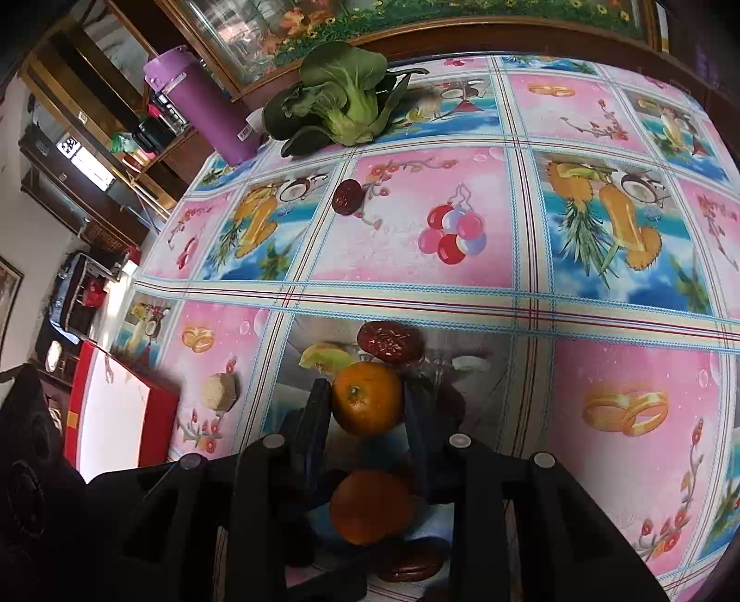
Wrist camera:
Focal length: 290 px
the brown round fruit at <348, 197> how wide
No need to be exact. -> Roughly 2 centimeters.
